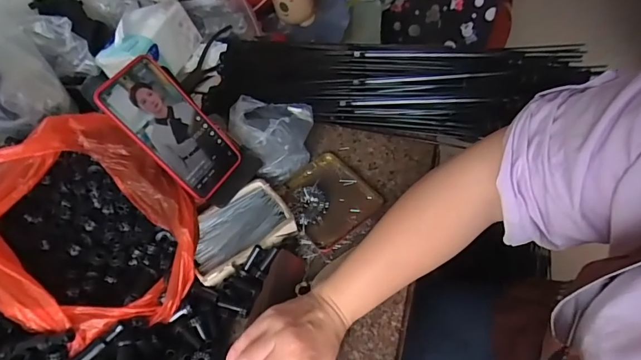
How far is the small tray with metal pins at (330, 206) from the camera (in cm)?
55.1
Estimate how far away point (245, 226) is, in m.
0.504
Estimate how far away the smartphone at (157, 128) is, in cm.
48.8
